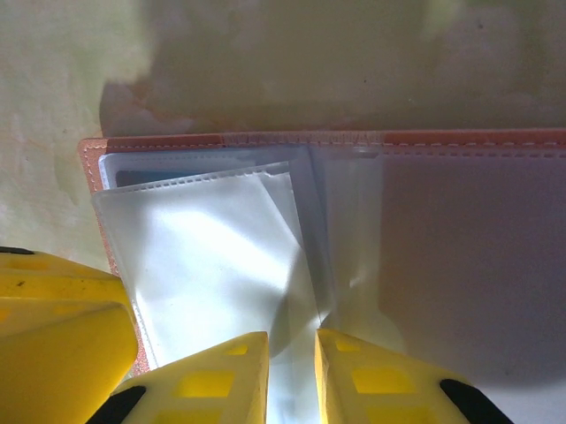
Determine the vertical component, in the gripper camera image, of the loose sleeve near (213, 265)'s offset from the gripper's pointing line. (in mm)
Just 14 millimetres up.
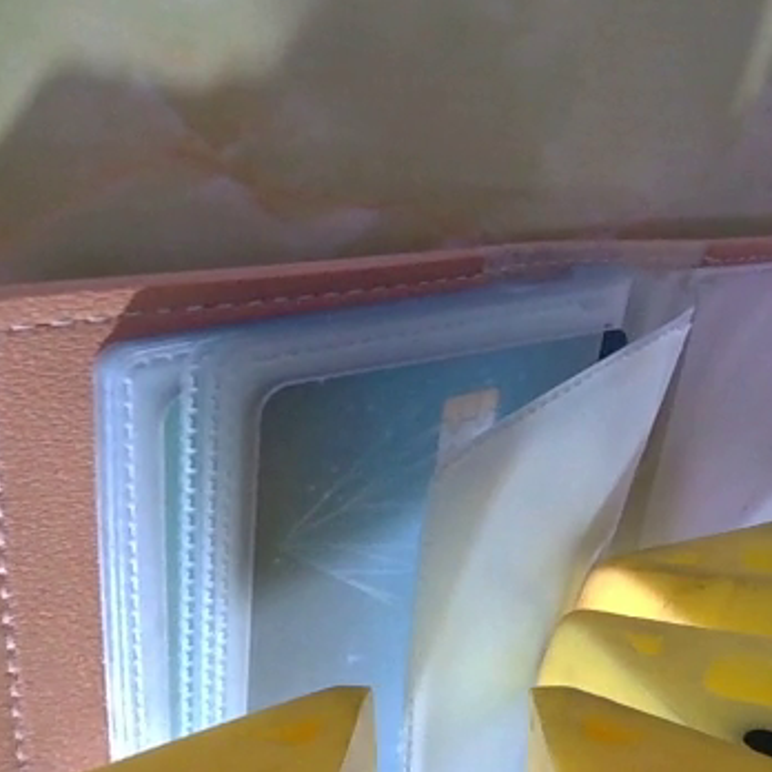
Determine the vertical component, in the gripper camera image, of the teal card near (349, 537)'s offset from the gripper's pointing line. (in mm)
Just 13 millimetres up.
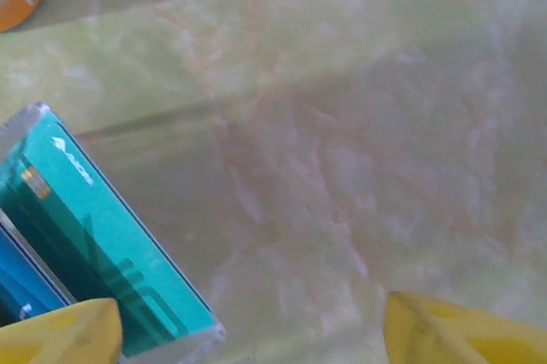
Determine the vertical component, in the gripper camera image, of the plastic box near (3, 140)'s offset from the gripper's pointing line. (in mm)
Just 19 millimetres up.
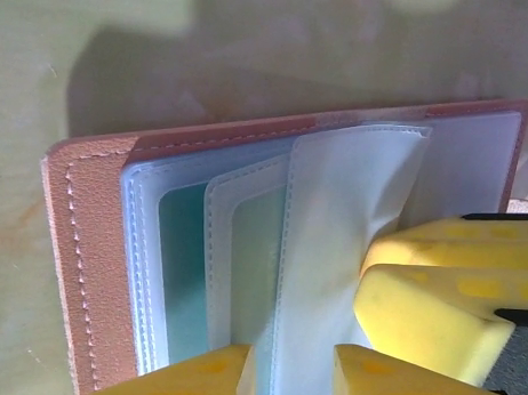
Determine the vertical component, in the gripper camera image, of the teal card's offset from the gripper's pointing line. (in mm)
Just 13 millimetres up.
